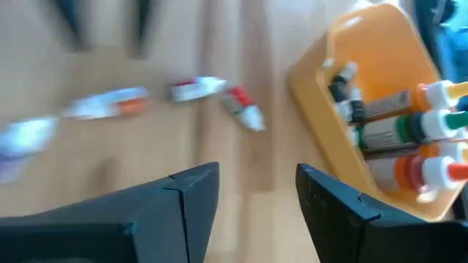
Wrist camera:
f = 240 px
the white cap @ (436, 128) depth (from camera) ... 21.0 centimetres
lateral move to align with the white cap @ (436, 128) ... right: 16.7 centimetres
